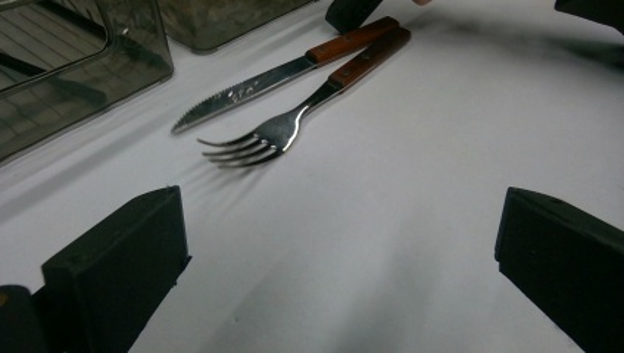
Operator: farther from camera: pixel (504, 65) than pixel (296, 211)?
Robot: yes
Operator: Of pixel (149, 305) and pixel (189, 280), which lies nearer to the camera?
Robot: pixel (149, 305)
Operator: What depth does the camera see the knife blade at (243, 91) at in millimetres? Roughly is fine.
Robot: about 200 millimetres
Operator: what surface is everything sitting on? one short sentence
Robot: Everything is on a plain white surface.
Operator: Less than 200 millimetres between the lens and the fork tines at (236, 150)?
Robot: yes
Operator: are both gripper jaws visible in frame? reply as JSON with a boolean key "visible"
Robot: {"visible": true}
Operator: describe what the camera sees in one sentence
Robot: A serrated knife and a fork with brown handles lie close together near see-through bins, with dark gripper jaws on either side.
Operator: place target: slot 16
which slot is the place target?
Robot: slot 16
